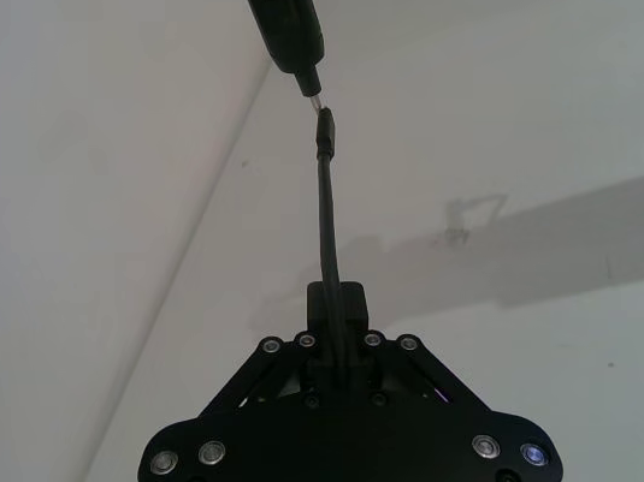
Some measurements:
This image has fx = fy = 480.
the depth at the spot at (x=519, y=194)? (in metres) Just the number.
0.328
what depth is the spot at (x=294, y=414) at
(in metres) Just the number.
0.119
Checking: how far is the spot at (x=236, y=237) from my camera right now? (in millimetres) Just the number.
462
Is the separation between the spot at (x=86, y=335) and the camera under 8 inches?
no
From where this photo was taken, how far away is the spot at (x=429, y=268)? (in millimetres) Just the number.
328
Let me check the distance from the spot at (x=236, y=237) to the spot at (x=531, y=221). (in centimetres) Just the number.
26.8
